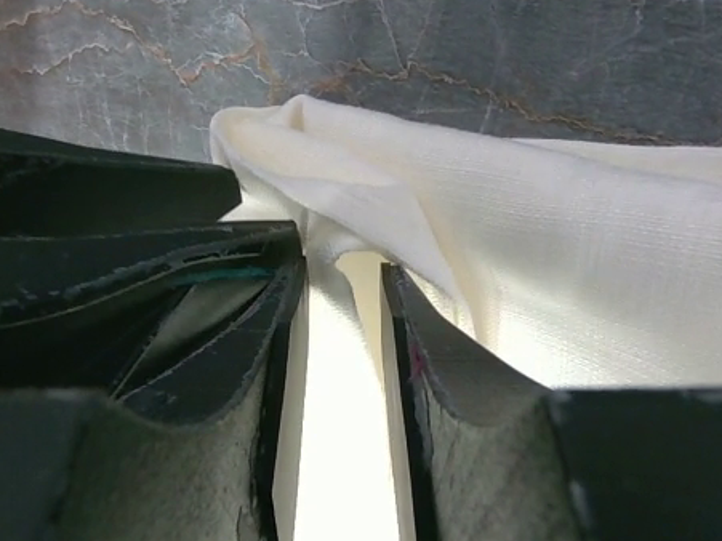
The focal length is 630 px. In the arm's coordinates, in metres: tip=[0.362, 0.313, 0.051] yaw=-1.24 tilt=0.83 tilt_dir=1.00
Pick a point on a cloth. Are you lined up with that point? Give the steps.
Cloth: at (599, 263)
Spot straight below the gripper: (353, 274)
Offset right in the picture ≈ 0.054 m
Offset up in the picture ≈ 0.010 m
Picture right, in the arm's axes = (cos(yaw), sin(yaw)) = (cos(-1.24), sin(-1.24)) = (0.325, -0.946)
Picture up, in the arm's axes = (-sin(yaw), cos(yaw)) = (0.946, 0.325)
Move = offset right × picture right + offset up × picture up = 0.054 × (0.325, -0.946) + 0.010 × (0.946, 0.325) = (0.027, -0.048) m
New position = tip + move = (0.362, 0.313) + (0.027, -0.048) = (0.389, 0.265) m
Distance to move = √(0.027² + (-0.048)²) = 0.055 m
Lined up (within 0.02 m)? 0.055 ≥ 0.02, so no
